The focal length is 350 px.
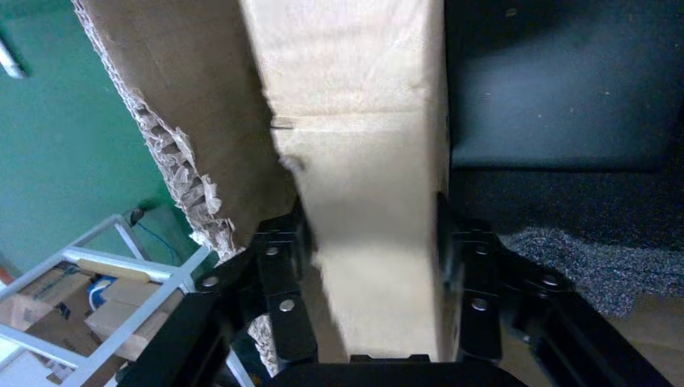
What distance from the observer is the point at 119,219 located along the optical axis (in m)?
1.628

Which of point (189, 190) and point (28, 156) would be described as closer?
point (189, 190)

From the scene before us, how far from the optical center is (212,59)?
5.44 inches

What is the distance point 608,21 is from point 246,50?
0.234 meters

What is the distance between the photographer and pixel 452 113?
308mm

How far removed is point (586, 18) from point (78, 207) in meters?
2.546

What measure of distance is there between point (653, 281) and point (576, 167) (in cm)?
10.6

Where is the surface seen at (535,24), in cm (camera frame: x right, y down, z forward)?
(13.5, -12.2, 24.4)

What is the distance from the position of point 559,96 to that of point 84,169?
2157 millimetres

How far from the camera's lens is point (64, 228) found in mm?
2330

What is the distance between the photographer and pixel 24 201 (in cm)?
232.4

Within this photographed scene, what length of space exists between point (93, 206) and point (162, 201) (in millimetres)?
632

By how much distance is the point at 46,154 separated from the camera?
1858mm

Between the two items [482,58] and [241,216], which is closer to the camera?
[241,216]

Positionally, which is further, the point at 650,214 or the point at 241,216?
the point at 650,214

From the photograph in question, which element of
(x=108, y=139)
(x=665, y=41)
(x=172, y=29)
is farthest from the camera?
(x=108, y=139)

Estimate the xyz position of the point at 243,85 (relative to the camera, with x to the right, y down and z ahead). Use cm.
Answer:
(-4.4, -5.0, 15.6)

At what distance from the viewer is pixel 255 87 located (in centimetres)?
16.4

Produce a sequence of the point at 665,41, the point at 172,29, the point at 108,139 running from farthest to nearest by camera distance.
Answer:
the point at 108,139, the point at 665,41, the point at 172,29

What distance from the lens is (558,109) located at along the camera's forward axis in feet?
0.895

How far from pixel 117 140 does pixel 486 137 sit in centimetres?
170.0

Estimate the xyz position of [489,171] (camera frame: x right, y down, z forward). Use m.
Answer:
(0.138, -0.025, 0.329)

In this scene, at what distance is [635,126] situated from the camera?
259 mm
